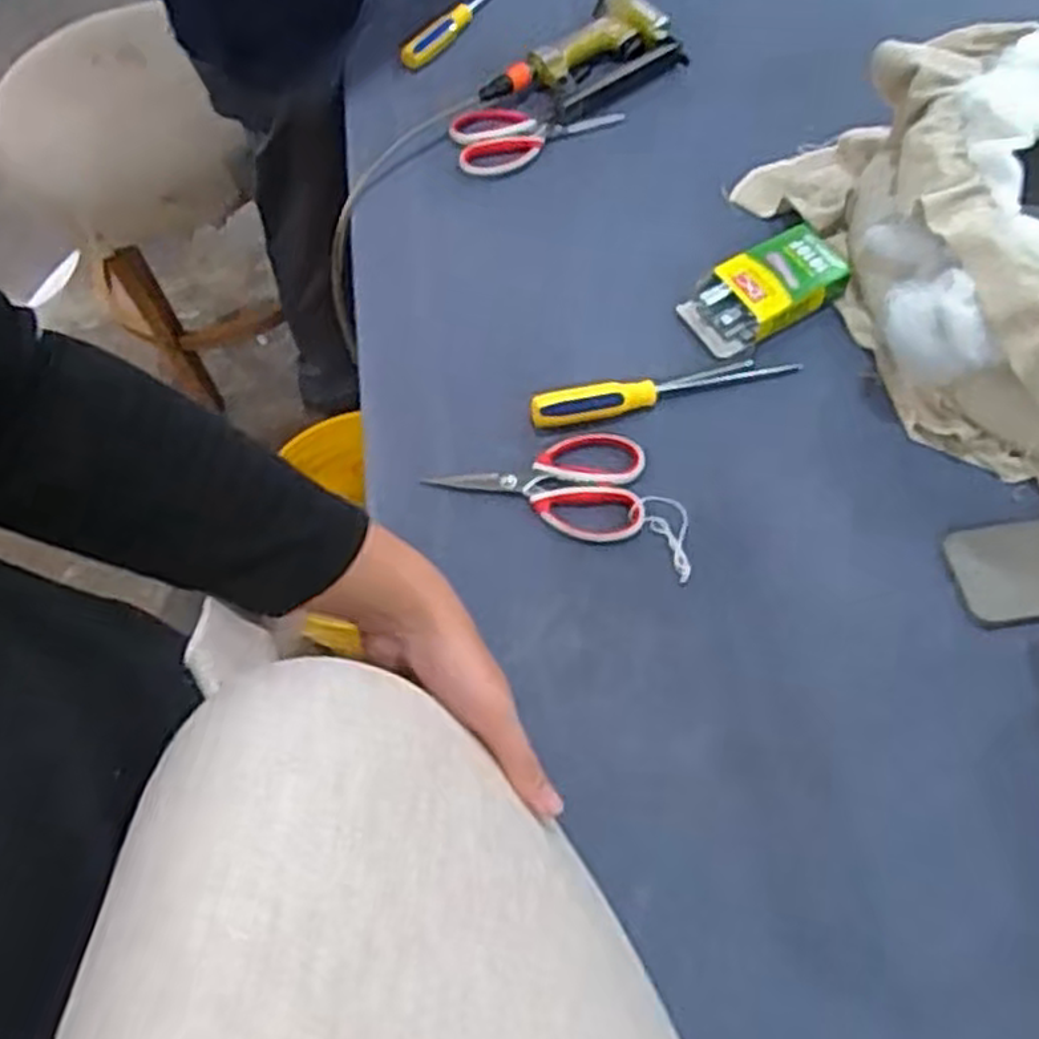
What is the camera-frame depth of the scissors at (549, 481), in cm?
79.7
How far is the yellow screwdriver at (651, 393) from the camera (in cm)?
82.4
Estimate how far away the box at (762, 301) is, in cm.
87.9
